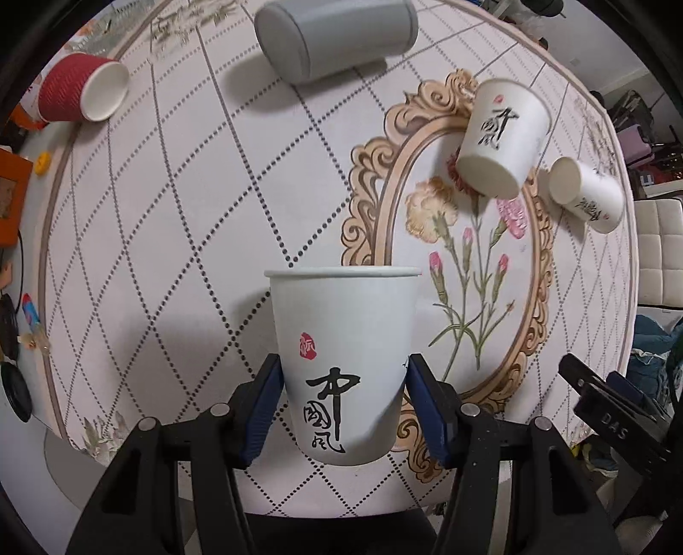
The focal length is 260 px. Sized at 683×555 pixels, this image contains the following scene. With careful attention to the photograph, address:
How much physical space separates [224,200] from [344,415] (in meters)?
0.152

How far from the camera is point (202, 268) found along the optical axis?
15.9 cm

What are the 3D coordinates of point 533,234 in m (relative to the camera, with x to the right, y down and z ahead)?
(0.181, -0.052, 0.198)

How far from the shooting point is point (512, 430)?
6.2 cm

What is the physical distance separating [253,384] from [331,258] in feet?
0.340

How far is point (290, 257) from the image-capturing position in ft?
0.551

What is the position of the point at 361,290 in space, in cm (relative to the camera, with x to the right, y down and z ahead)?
(0.6, 0.1, 8.4)

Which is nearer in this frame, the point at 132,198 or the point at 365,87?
the point at 132,198

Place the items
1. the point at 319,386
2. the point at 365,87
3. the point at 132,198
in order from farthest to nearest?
the point at 365,87 > the point at 132,198 > the point at 319,386

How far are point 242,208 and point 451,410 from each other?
165 millimetres

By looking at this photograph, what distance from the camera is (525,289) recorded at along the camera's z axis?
198 millimetres

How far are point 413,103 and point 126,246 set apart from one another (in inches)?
10.23

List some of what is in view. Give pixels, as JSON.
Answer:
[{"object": "red ribbed cup", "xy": [81, 87]}, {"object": "grey cup", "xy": [337, 38]}]

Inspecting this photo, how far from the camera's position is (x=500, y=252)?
192mm

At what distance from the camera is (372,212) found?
17.5cm

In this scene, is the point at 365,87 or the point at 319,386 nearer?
the point at 319,386

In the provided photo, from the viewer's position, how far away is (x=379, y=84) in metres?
0.172

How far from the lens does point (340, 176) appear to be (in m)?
0.170
